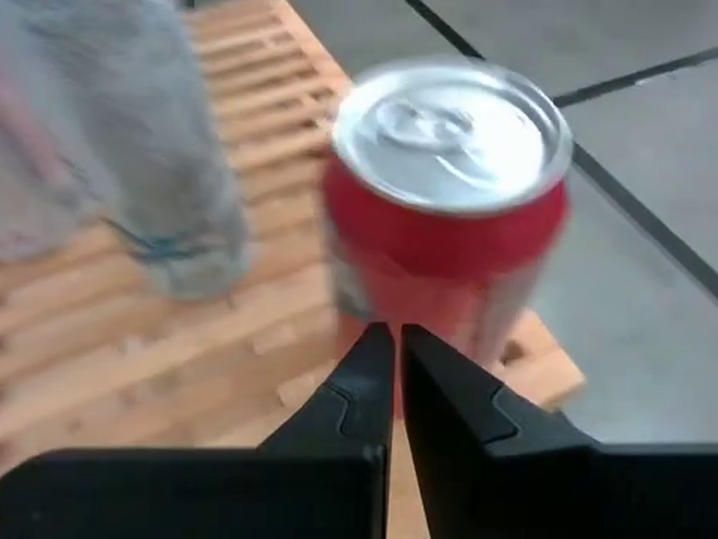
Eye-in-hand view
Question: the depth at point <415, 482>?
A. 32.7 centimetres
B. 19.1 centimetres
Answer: B.

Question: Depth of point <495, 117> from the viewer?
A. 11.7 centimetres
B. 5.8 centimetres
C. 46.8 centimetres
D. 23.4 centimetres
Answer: A.

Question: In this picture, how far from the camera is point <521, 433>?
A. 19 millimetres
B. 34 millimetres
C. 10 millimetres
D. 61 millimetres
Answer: D.

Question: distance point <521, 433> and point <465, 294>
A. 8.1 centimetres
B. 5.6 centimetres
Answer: B.

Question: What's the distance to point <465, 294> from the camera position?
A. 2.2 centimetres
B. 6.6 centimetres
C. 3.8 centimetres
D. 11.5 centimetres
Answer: D.

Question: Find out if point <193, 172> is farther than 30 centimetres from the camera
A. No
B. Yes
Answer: A.

